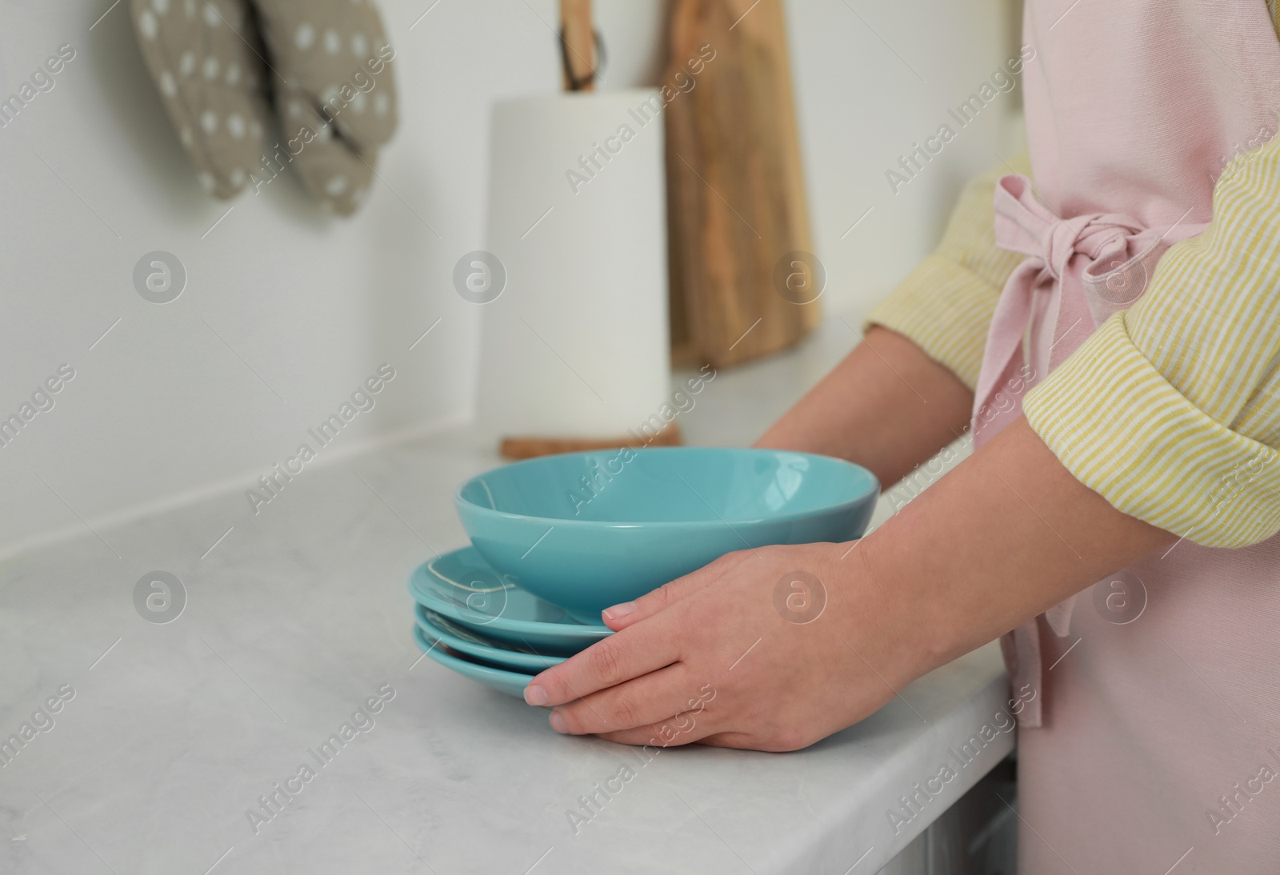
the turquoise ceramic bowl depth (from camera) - 31.4 in.
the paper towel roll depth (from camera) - 43.5 in.
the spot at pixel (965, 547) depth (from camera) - 24.6 in.
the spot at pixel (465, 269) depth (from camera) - 48.5 in.
